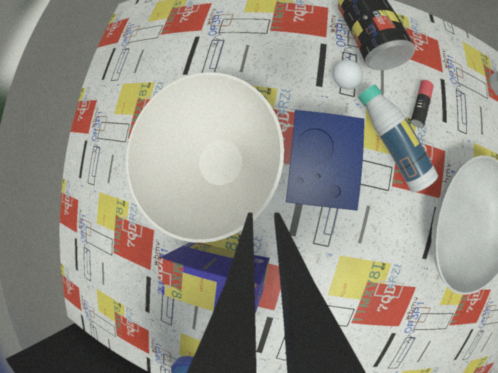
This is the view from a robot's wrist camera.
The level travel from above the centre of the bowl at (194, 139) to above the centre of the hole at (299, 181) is 10.4 centimeters.
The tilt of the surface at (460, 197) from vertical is 86 degrees.
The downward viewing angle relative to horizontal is 79 degrees.
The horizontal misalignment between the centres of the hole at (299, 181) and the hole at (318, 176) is 1.8 centimeters.
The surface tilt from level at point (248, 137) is 54 degrees.
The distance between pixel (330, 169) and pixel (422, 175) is 12.4 centimeters.
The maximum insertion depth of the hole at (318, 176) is 0.8 centimeters.
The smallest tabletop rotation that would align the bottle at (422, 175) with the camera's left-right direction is 57 degrees.
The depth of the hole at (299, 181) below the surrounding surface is 0.8 centimeters.
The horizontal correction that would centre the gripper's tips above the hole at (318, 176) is 5.0 centimeters.
